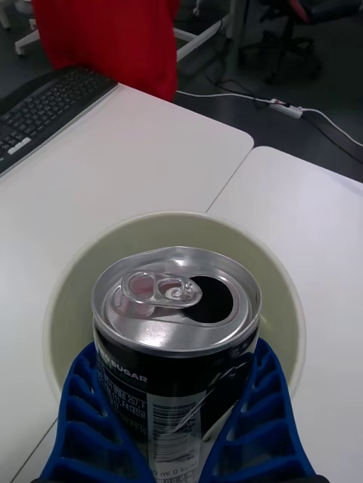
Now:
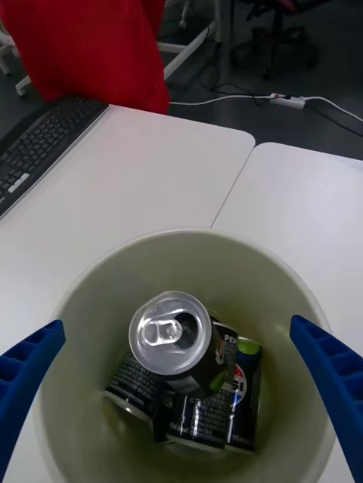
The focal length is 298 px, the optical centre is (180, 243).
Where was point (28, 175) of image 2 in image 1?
[29, 140]
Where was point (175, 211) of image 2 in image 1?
[172, 197]
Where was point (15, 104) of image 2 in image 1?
[12, 62]
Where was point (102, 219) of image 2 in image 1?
[100, 194]
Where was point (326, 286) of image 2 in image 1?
[300, 285]
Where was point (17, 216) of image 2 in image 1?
[15, 179]
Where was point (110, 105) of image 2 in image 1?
[119, 83]
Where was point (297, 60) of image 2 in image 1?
[302, 70]
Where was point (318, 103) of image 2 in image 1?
[314, 116]
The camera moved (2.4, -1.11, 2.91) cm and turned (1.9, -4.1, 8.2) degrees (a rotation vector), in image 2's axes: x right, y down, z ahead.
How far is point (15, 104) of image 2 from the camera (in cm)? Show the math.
Same point in image 1: (12, 62)
Lens distortion: small
Without the rotation = (12, 62) rotated by (-1.9, 4.1, -8.2) degrees = (20, 105)
Disparity in x = 20 − 15 = 5 px, too small to triangulate
Estimated depth ≈ 226.2 cm
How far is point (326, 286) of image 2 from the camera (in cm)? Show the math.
Same point in image 1: (300, 285)
Lens distortion: small
Without the rotation = (300, 285) rotated by (-1.9, 4.1, -8.2) degrees = (332, 277)
Disparity in y = 277 − 286 = -9 px, too small to triangulate
Estimated depth ≈ 44.6 cm
